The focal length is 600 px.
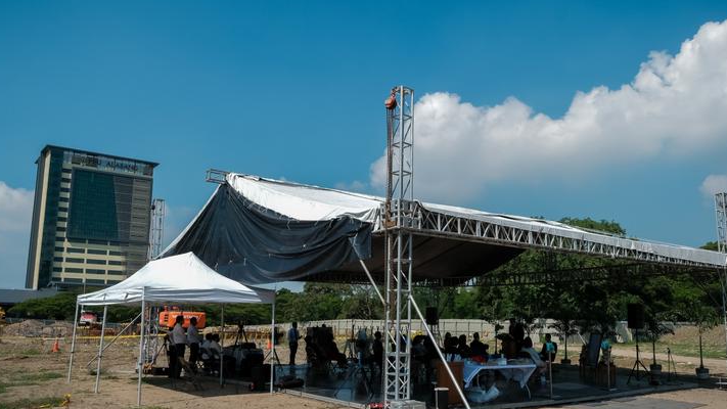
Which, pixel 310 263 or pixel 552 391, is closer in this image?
pixel 310 263

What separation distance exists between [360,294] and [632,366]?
26.7m

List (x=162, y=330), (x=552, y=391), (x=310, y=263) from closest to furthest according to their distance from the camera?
(x=310, y=263)
(x=552, y=391)
(x=162, y=330)

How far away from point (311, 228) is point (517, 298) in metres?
16.7

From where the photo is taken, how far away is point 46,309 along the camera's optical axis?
177 feet

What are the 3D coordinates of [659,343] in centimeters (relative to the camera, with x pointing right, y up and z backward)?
(1702, -800, -3415)

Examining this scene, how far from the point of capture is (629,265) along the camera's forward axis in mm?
15491

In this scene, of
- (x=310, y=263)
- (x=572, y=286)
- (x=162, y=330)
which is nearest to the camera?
(x=310, y=263)

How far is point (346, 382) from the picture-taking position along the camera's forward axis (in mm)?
13166

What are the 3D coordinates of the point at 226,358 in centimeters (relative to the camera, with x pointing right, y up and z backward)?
(-332, -374, -1440)

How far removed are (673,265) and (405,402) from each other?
27.1 feet

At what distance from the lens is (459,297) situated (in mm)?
51719

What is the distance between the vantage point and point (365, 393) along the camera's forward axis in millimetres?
11499

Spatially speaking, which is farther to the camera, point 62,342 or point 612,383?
point 62,342

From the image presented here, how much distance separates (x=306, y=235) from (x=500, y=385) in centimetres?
542

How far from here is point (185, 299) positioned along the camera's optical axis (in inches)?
412

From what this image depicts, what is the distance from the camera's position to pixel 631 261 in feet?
42.5

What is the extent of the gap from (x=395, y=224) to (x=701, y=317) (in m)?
33.1

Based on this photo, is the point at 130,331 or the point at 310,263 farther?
the point at 130,331

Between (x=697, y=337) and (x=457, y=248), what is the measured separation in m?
27.6

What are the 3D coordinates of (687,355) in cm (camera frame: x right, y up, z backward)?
(1486, -693, -2716)

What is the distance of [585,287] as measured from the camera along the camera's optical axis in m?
23.9

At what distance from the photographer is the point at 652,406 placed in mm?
10703
